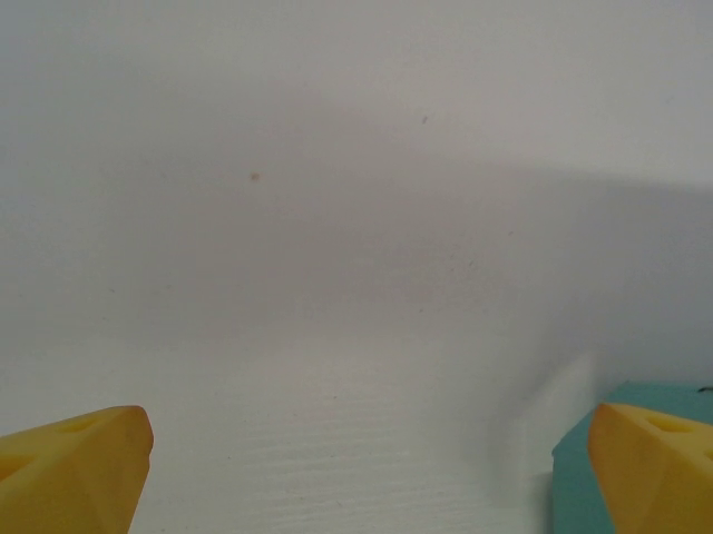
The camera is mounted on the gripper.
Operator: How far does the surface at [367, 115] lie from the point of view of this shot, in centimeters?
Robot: Roughly 19.3 cm from the viewpoint.
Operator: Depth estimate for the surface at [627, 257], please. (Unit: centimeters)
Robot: Close to 22.2 cm.
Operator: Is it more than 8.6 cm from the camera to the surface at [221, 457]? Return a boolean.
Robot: true
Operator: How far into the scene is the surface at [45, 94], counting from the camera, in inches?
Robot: 6.1 in.
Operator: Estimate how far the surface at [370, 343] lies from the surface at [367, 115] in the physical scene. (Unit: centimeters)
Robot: 9.9 cm
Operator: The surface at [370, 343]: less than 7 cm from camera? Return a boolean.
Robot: false
